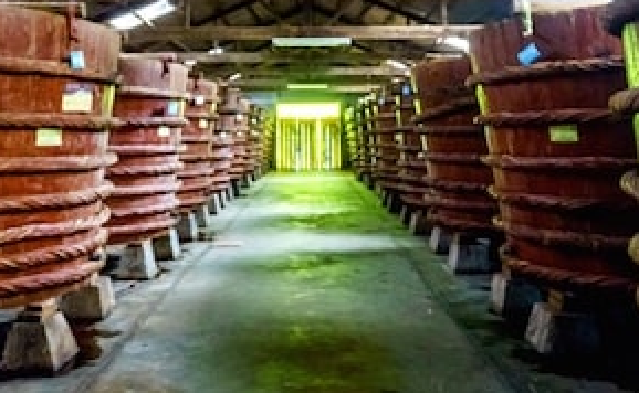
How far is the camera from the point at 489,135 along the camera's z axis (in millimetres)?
4611

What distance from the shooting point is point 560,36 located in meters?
3.99

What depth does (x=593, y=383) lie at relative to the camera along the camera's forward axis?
12.1ft

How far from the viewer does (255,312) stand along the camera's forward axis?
197 inches

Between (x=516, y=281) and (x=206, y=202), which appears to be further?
(x=206, y=202)

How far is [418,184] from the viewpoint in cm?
936

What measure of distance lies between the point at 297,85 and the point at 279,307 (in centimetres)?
1860

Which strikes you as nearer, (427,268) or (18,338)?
(18,338)

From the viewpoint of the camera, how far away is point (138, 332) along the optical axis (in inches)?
171

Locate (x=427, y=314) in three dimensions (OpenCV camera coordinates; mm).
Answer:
(700, 806, 5031)

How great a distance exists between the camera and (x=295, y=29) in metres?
12.4

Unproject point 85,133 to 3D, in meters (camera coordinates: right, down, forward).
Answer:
(-1.30, -0.35, 3.71)

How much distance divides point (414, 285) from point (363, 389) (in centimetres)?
262

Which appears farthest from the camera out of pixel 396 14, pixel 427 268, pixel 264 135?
pixel 264 135

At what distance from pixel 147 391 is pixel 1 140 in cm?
139

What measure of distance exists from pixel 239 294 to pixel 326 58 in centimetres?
1682

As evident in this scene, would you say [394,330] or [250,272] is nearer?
[394,330]

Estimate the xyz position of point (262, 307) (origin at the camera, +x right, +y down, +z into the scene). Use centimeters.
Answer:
(-44, 81, 513)

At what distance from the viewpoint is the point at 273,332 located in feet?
14.7

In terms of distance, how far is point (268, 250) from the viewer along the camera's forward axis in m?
7.85

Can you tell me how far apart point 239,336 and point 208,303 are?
0.94m

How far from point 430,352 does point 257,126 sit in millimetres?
17181

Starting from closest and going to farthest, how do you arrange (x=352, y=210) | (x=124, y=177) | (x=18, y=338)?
(x=18, y=338)
(x=124, y=177)
(x=352, y=210)
